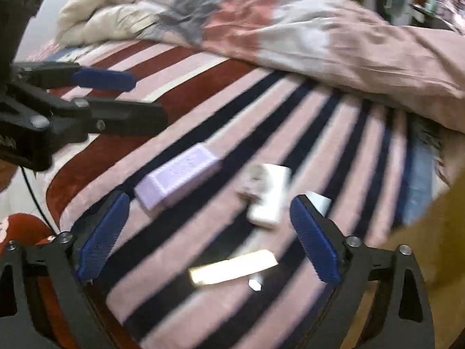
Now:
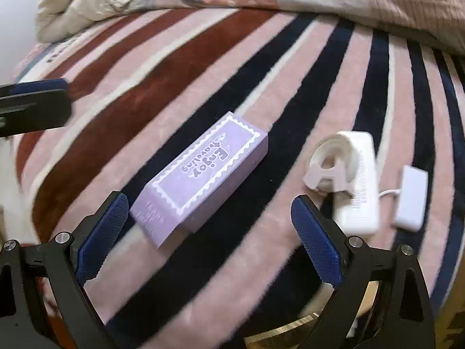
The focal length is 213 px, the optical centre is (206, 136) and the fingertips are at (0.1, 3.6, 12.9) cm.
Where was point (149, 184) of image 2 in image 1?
[147, 175]
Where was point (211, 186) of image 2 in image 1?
[184, 181]
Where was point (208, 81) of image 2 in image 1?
[192, 118]
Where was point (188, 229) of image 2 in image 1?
[166, 204]
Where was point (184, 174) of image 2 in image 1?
[169, 172]
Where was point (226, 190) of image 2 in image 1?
[191, 185]
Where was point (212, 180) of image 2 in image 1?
[185, 178]
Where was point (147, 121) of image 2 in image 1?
[148, 137]
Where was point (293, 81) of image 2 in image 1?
[245, 127]
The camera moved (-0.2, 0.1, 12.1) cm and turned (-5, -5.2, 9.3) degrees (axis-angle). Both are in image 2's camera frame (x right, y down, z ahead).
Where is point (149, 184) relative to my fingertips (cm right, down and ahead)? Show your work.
In image 1: (147, 175)
Lens distortion: small
With the camera's turn undone = (147, 175) rotated by (5, 5.2, -9.3) degrees = (173, 163)
Shift in x = 173 - 149 = 24 px
Pixels from centre = 173 - 206 = -33 px
Depth = (focal length * move right - pixels from centre * move ahead) / shift = (213 * (-0.2) - (-33) * 12.1) / 24 = (-42.6 - (-399.3)) / 24 = 356.7 / 24 = 14.9 cm
Right of the camera ≈ -4.2 cm
Down from the camera ≈ 3.4 cm
From the fingertips = (right, down, depth) - fingertips = (-4.2, 3.4, 14.9) - (0.1, 3.6, 12.9) = (-4.3, -0.2, 2.0) cm
Would closing now pinch that exact spot? no
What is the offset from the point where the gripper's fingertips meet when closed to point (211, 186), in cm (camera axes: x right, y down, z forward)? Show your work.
In image 1: (184, 181)
Lens distortion: small
With the camera's turn undone = (184, 181) rotated by (5, 5.2, -9.3) degrees = (209, 163)
Shift in y = 163 - 186 = -23 px
Pixels from centre = 163 - 136 = 27 px
Depth = (focal length * move down - pixels from centre * move ahead) / shift = (213 * 0.1 - 27 * 12.1) / (-23) = (21.3 - 326.7) / (-23) = -305.4 / (-23) = 13.3 cm
Right of the camera = (x - centre x) * depth / focal length = (211 - 206) * 13.3 / 213 = 0.3 cm
Down from the camera = (y - centre y) * depth / focal length = (186 - 136) * 13.3 / 213 = 3.1 cm
From the fingertips = (right, down, depth) - fingertips = (0.3, 3.1, 13.3) - (0.1, 3.6, 12.9) = (0.2, -0.5, 0.4) cm
Would closing now pinch that exact spot? yes
